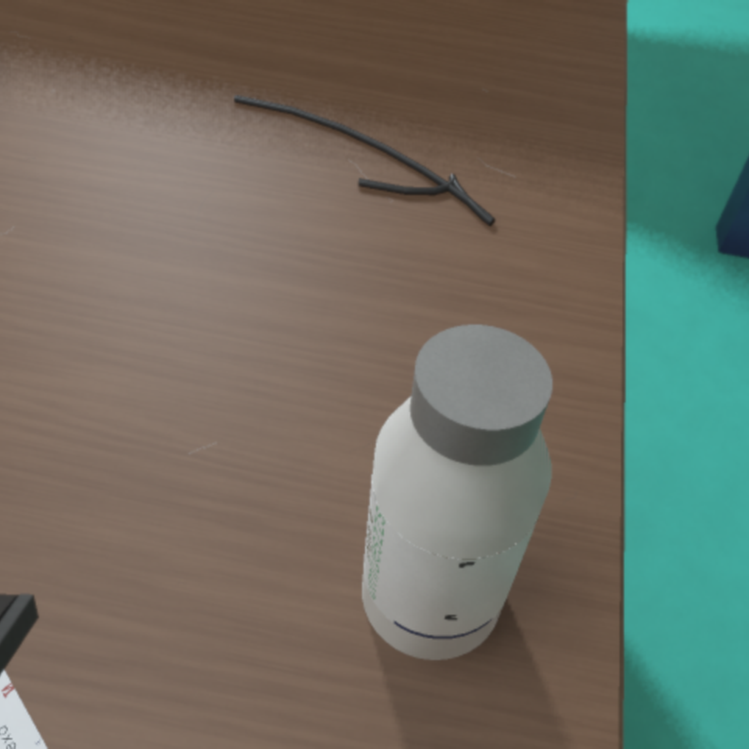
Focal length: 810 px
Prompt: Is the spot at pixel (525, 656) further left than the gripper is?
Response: no

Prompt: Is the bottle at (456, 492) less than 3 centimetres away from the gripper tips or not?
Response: no

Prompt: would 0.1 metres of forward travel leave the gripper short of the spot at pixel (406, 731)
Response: no

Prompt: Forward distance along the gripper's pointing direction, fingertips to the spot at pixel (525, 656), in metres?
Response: 0.097

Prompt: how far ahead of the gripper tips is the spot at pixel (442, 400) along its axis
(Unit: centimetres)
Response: 6.1

